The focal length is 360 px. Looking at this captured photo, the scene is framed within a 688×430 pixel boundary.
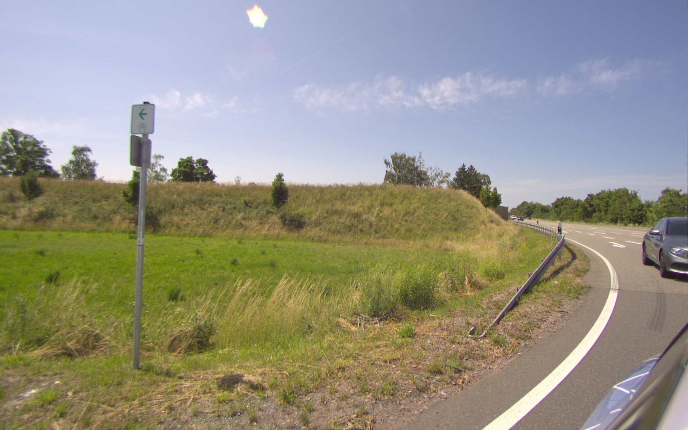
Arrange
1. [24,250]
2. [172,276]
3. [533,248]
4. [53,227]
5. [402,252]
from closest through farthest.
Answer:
[172,276]
[533,248]
[24,250]
[402,252]
[53,227]

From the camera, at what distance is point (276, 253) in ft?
83.5

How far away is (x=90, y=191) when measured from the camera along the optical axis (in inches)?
1734

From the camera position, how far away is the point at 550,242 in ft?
65.2

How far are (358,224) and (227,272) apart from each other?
80.1ft

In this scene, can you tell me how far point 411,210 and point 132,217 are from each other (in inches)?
1285

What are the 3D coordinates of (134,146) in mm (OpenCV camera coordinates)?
(-2064, -626, 3585)

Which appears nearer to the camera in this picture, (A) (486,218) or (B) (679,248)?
(B) (679,248)

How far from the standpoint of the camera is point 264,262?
1993 cm

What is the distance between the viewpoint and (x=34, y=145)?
2212 inches

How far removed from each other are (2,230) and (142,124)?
46423 millimetres

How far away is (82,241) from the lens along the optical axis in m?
28.7

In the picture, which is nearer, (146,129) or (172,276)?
(146,129)

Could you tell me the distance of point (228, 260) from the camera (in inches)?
820

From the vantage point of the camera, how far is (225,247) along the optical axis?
29076 mm

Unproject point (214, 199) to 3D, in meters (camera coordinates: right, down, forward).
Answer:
(-15.28, -1.33, 43.54)

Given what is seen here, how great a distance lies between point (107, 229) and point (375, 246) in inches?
1116

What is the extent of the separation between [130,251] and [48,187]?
104ft

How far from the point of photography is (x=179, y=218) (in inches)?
1579

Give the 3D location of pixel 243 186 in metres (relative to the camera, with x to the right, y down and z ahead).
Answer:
(-12.59, -3.09, 46.46)

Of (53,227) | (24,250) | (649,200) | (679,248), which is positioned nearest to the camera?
(679,248)

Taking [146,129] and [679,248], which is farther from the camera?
[679,248]

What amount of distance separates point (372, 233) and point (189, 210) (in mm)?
21461
